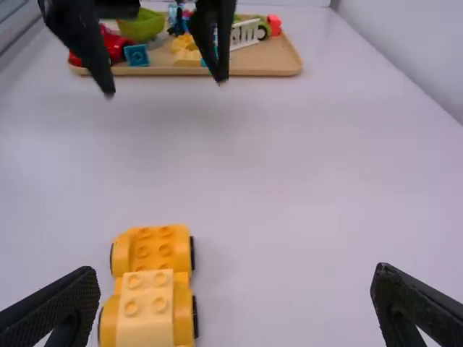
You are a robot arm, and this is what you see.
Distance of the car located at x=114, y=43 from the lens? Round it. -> Somewhere near 44cm.
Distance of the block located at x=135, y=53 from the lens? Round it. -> Somewhere near 44cm.
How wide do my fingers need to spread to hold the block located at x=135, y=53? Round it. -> Maybe 3cm.
